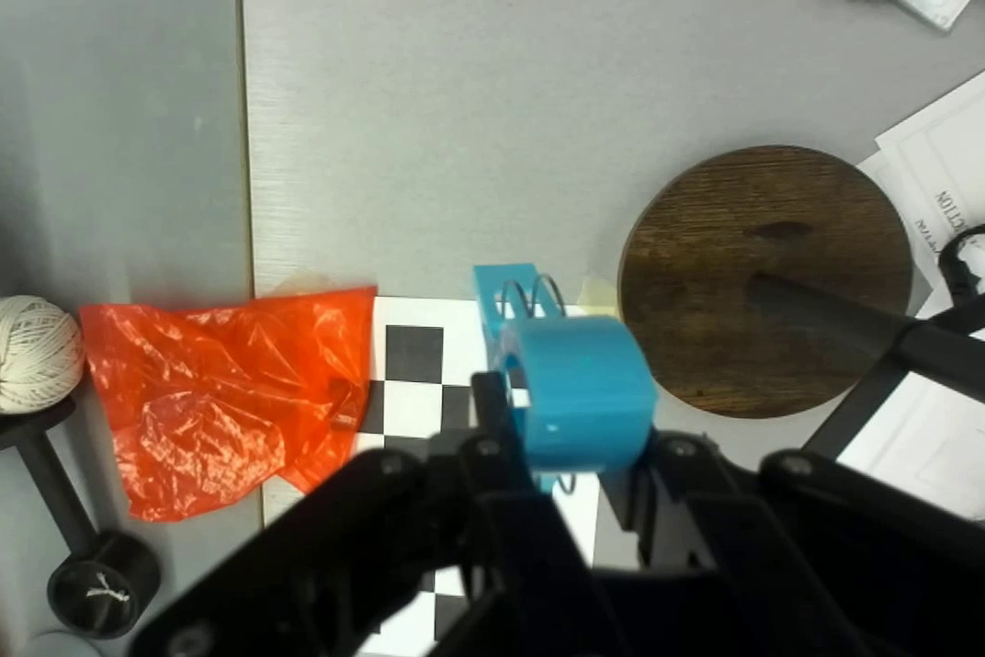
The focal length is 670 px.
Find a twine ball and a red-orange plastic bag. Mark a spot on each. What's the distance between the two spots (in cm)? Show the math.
Twine ball: pixel (16, 353), depth: about 42.6 cm
Red-orange plastic bag: pixel (212, 396), depth: about 46.5 cm
Gap in the image plane: about 11.6 cm
Depth gap = 46.5 - 42.6 = 3.9 cm
Total distance = sqrt(gap in the image plane^2 + depth gap^2) = sqrt(11.6^2 + 3.9^2) = 12.2 cm
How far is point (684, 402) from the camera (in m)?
0.444
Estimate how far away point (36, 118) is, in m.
0.462
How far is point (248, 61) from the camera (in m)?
0.438
